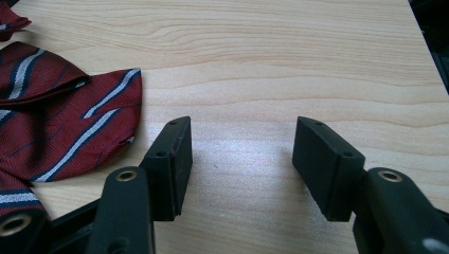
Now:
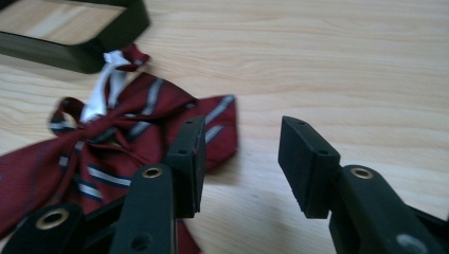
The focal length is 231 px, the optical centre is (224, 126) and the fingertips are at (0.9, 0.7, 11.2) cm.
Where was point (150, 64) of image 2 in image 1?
[33, 32]
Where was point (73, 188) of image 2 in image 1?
out of view
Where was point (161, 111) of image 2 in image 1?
[35, 94]
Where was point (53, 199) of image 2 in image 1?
out of view
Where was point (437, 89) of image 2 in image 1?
[368, 55]
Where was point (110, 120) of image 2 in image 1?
out of view
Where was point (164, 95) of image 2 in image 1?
[42, 73]
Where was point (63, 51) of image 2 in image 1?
out of view
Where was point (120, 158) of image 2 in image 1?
out of view
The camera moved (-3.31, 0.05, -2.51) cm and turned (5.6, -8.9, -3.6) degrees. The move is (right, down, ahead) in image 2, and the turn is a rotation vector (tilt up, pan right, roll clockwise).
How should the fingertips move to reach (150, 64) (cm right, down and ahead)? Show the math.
Same point in image 1: (33, 32)
Lens distortion: small
Without the rotation = (33, 32) rotated by (-5.6, 8.9, 3.6) degrees = (96, 56)
Disparity in x = 96 - 150 = -54 px
Pixels from centre = 96 - 224 = -128 px
Depth = (focal length * move right - pixels from centre * move ahead) / disparity = (231 * (-3.31) - (-128) * (-2.51)) / (-54) = (-764.61 - 321.28) / (-54) = -1085.89 / (-54) = 20.1 cm
Right of the camera = (x - centre x) * depth / focal length = (150 - 224) * 20.1 / 231 = -6.4 cm
Down from the camera = (y - centre y) * depth / focal length = (64 - 126) * 20.1 / 231 = -5.4 cm
Offset = (right, down, depth) - fingertips = (-6.4, -5.4, 20.1) - (0.9, 0.7, 11.2) = (-7.3, -6.1, 8.9) cm
Between the fingers? no
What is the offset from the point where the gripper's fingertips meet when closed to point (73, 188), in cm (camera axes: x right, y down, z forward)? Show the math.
Same point in image 1: out of view, so can't triangulate
Estimated depth ~ 13.2 cm
Right of the camera = (x - centre x) * depth / focal length = (73 - 224) * 13.2 / 231 = -8.6 cm
Down from the camera = (y - centre y) * depth / focal length = (188 - 126) * 13.2 / 231 = 3.5 cm
Offset = (right, down, depth) - fingertips = (-8.6, 3.5, 13.2) - (0.9, 0.7, 11.2) = (-9.5, 2.8, 2.0) cm
Between the fingers? no
